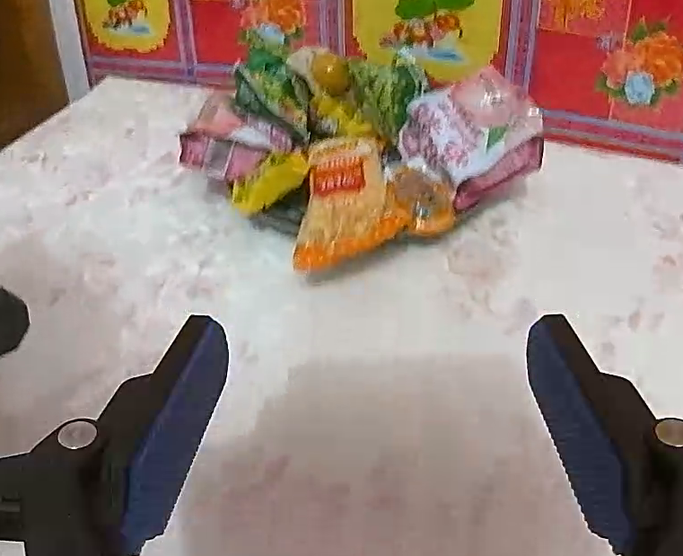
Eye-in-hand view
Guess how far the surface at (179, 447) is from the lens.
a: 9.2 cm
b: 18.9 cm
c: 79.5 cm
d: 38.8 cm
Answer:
a
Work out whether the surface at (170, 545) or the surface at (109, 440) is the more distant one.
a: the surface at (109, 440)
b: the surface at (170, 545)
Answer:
b
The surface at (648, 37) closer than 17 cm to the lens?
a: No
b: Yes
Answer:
a
